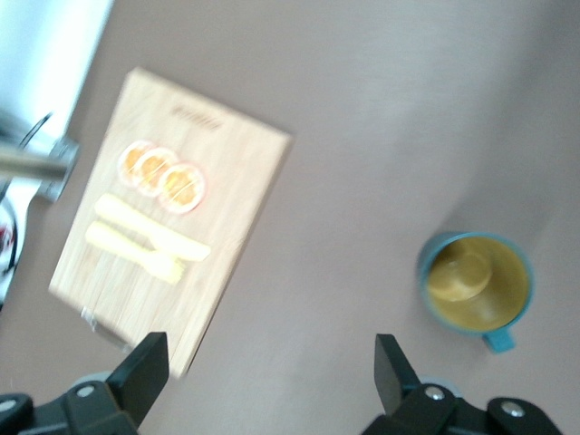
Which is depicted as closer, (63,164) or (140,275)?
(140,275)

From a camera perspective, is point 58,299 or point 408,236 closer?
point 408,236

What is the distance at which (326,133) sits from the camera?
0.410 metres

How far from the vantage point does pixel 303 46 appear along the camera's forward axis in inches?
16.38

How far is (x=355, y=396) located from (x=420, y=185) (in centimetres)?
25.1

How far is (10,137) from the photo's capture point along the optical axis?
541mm

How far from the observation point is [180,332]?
444 millimetres

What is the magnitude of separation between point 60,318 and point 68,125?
285mm

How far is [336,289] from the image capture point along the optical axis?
40.7cm

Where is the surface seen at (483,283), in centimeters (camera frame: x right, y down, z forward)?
(20.2, 6.5, 36.9)

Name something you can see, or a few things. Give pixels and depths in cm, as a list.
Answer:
- cup [478, 283]: 37.1 cm

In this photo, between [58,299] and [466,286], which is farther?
[58,299]

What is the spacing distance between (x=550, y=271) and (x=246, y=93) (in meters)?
0.390

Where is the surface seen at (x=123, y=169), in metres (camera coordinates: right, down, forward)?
(-0.224, -0.069, 0.463)

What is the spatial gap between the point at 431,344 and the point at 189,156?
0.357 metres

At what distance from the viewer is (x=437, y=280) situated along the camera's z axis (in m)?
0.381

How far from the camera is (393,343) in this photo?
14.1 centimetres

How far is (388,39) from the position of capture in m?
0.389
